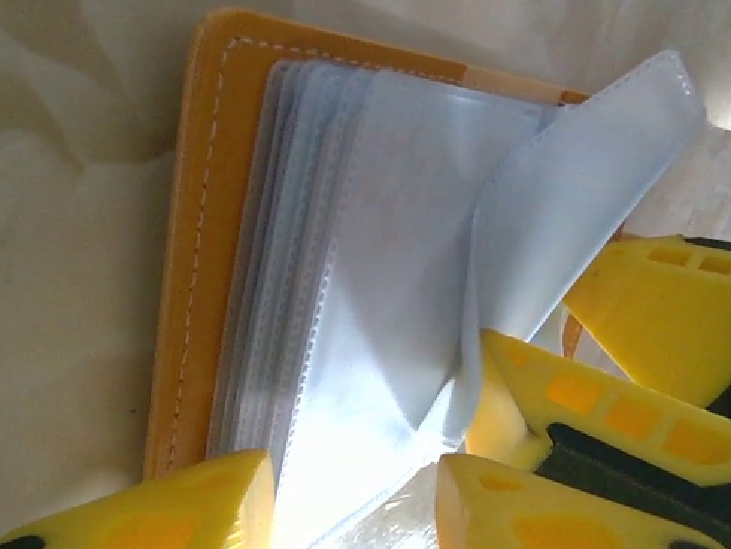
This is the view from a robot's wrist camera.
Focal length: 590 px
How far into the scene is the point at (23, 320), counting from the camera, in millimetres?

about 73 mm

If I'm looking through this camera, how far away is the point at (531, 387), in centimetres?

about 12.1 cm

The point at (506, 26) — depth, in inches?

about 4.8 in

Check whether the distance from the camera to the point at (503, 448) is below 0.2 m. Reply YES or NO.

YES

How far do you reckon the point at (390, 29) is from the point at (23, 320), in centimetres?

about 7.2 cm

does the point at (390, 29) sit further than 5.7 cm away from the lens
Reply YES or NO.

YES

